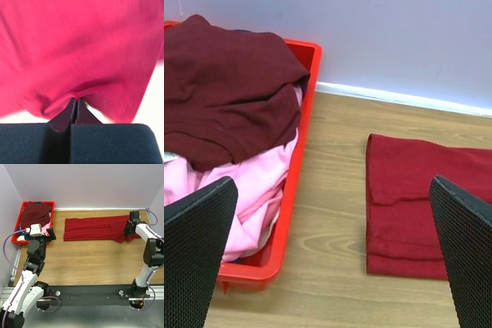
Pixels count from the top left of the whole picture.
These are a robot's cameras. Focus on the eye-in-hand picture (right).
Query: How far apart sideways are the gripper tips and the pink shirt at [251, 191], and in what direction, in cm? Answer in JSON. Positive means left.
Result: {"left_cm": 10.5}
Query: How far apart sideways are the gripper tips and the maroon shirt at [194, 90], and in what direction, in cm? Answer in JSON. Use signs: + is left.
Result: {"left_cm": 18.4}
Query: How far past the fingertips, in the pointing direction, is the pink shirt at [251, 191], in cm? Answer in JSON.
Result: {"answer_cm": 13.6}
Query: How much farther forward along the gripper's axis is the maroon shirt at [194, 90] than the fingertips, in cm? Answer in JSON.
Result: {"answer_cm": 24.5}
